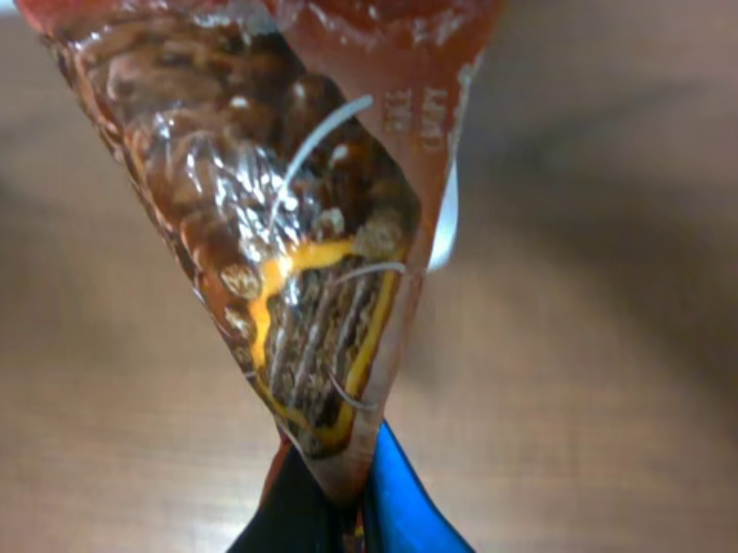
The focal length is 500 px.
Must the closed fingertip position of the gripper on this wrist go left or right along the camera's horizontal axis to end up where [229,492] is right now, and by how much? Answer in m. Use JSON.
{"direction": "left", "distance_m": 0.063}

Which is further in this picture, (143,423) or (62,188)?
(62,188)

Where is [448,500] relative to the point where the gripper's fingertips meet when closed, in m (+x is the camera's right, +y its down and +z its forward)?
(0.045, 0.074, 0.150)

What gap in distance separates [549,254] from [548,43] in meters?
0.119

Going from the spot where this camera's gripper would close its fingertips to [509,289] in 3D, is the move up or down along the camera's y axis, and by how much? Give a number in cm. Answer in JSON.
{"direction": "up", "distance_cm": 2.8}

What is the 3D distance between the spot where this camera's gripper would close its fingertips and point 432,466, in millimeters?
168

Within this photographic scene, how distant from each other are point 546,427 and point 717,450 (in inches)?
3.10

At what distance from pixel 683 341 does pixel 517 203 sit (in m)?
0.105

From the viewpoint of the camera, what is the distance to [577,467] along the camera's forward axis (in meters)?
0.247

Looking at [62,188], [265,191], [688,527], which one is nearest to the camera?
[265,191]

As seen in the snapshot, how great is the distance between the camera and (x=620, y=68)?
27.9 centimetres

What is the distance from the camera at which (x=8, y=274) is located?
264 mm

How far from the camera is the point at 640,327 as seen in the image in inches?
10.11

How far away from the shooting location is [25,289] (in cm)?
26.3

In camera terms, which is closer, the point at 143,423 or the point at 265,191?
the point at 265,191

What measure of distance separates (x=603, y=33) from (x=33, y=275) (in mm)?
344

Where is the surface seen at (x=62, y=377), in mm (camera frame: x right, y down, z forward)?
(-165, 54, 255)

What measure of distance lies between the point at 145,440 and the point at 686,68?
348 mm

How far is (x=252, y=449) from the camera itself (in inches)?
9.80

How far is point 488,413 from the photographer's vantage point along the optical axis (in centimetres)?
25.1

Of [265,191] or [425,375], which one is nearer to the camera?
[265,191]

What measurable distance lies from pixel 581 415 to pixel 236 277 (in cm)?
22.9

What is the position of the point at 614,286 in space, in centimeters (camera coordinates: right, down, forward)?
(12.3, 0.5, 26.0)

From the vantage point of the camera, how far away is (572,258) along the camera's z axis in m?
0.262

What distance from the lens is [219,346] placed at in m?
0.257

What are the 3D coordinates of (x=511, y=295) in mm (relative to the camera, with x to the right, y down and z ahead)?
(72, 10, 260)

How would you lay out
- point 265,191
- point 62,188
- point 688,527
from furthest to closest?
point 62,188 → point 688,527 → point 265,191
